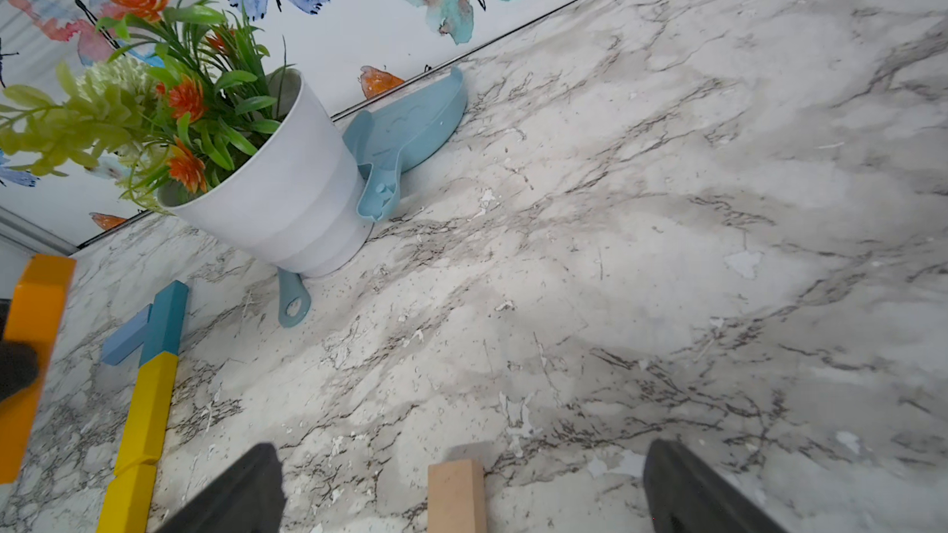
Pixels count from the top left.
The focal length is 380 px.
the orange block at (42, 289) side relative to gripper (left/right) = Left.
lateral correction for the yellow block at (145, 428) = Left.
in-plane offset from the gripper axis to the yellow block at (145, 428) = Left 24.5cm, down 16.5cm.
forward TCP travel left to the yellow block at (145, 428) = 14.6cm.
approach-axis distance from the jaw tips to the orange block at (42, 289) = 5.7cm.
